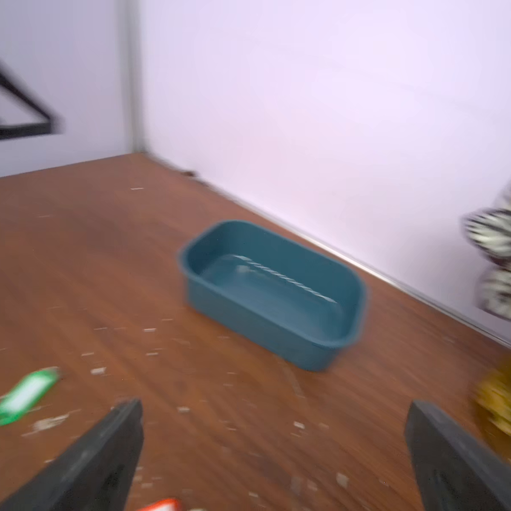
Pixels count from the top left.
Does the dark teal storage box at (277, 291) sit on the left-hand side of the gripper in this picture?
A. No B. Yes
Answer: A
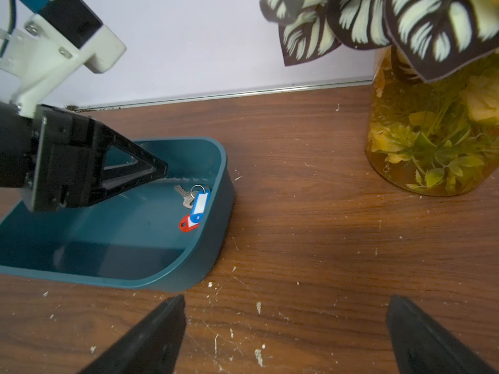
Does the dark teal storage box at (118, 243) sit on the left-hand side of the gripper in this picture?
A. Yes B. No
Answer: A
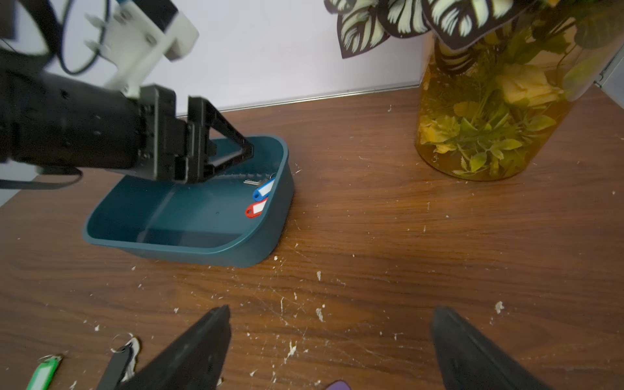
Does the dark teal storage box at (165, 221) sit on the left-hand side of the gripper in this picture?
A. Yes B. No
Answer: A
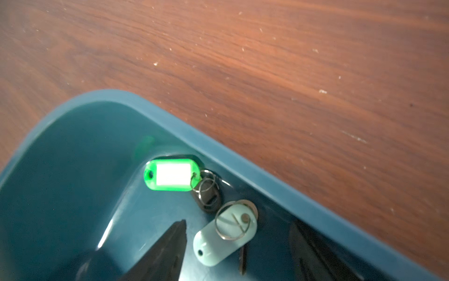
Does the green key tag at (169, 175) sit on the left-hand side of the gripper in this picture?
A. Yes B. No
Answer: A
